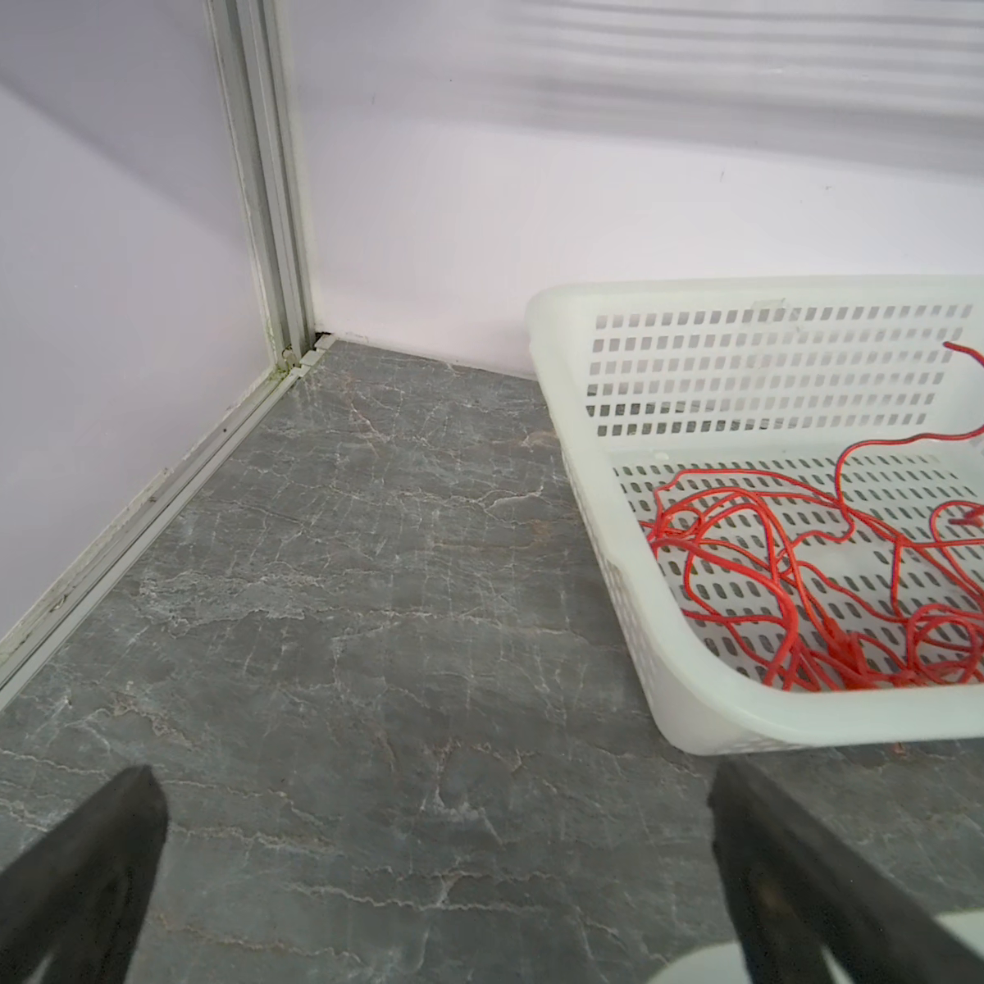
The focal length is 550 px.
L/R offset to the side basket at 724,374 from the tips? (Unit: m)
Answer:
Around 0.202 meters right.
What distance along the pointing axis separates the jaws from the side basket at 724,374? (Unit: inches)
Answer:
11.6 inches in the pointing direction.
